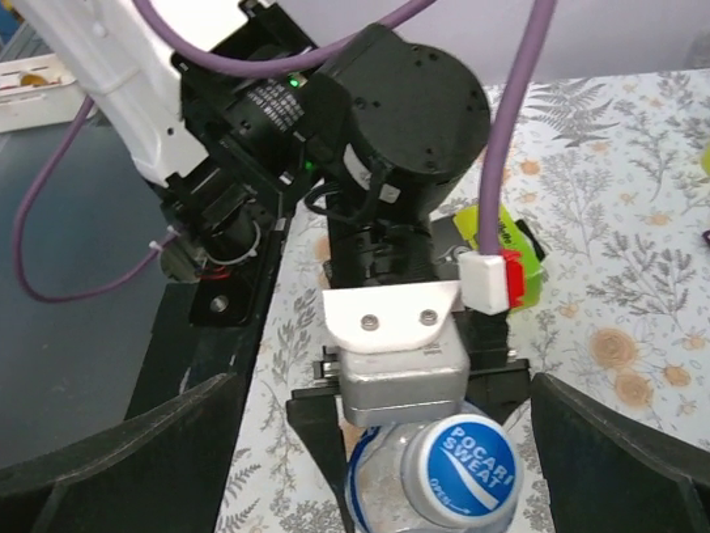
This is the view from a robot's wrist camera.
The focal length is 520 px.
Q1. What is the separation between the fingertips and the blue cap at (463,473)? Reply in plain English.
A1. The gap is 3.3 centimeters.

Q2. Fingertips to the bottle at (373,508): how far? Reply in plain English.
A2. Estimated at 4.7 centimeters.

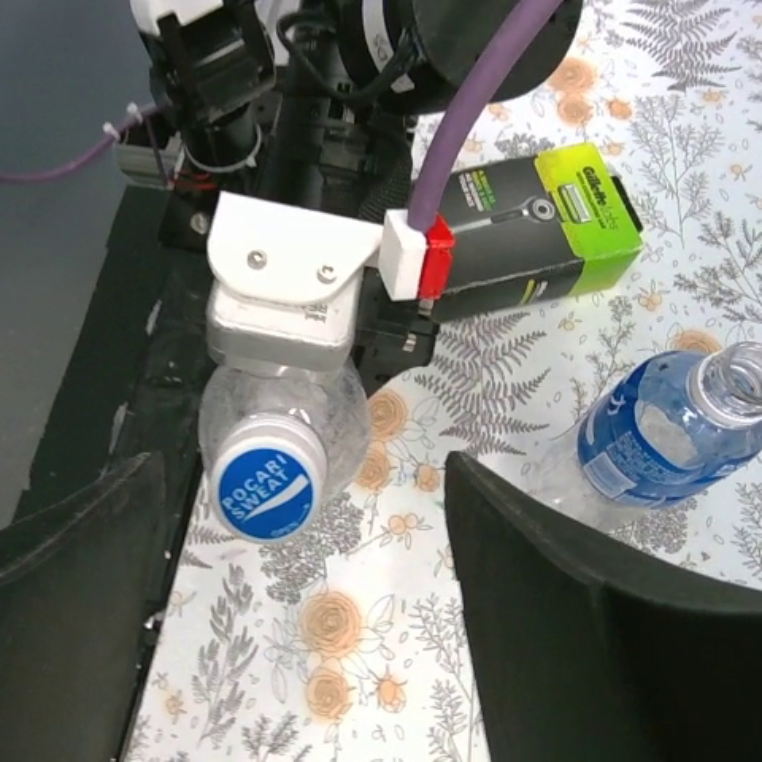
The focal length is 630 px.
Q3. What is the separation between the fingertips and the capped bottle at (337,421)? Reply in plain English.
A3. The gap is 4.8 centimeters.

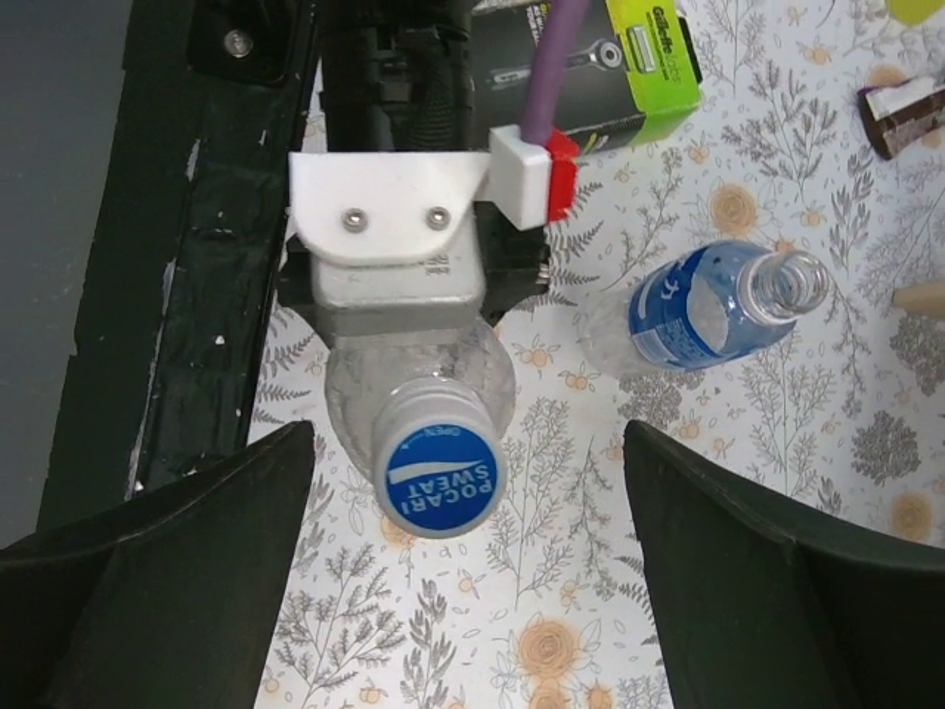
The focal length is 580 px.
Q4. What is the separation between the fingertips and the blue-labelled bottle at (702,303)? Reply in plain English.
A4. The gap is 17.1 centimeters.

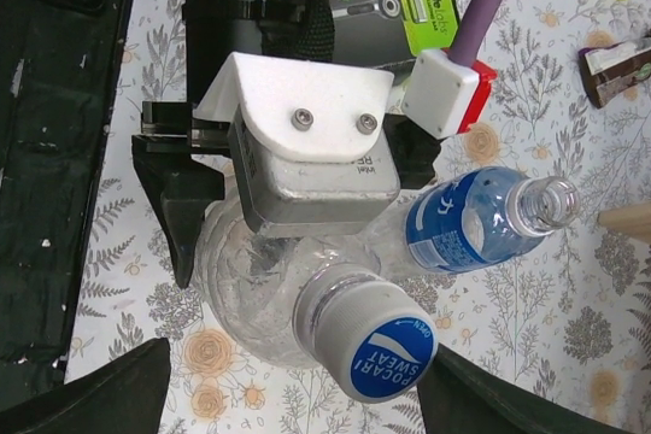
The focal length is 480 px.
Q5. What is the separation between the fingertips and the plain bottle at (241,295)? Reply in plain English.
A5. The gap is 2.6 centimeters.

